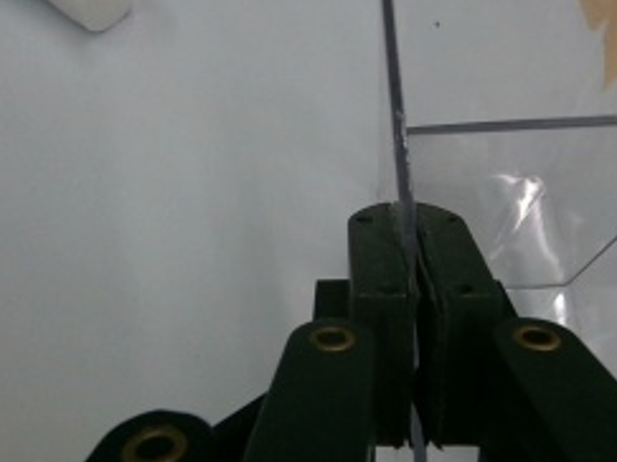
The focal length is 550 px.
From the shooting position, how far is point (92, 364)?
149 mm

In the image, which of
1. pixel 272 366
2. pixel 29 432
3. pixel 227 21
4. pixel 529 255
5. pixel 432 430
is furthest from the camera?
pixel 227 21

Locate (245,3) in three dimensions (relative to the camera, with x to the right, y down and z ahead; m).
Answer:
(-0.024, -0.087, 0.212)

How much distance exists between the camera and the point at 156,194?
172 millimetres

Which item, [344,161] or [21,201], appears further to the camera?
[344,161]

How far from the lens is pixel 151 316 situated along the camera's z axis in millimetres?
157

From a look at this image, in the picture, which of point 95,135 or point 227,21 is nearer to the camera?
point 95,135

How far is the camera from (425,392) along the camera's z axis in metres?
0.081

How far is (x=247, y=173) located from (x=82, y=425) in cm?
8.6

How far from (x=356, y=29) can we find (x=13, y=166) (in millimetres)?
135

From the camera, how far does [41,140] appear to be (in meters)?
0.170

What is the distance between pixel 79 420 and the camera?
14.3cm

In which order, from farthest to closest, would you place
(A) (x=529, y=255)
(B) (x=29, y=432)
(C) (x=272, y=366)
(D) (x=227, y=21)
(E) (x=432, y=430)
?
1. (D) (x=227, y=21)
2. (A) (x=529, y=255)
3. (C) (x=272, y=366)
4. (B) (x=29, y=432)
5. (E) (x=432, y=430)

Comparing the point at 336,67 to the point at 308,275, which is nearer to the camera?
the point at 308,275

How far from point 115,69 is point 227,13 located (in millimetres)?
49

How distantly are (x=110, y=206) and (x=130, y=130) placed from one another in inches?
1.07

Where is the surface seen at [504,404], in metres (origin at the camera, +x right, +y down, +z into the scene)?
(0.025, 0.022, 0.068)

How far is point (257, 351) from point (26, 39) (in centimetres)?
12.4

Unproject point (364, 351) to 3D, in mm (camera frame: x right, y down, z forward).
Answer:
(7, 15, 69)

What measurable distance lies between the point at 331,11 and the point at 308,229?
0.325ft

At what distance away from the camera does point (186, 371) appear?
0.154 metres

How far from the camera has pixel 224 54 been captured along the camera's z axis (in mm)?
200

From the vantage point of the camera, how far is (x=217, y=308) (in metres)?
0.162
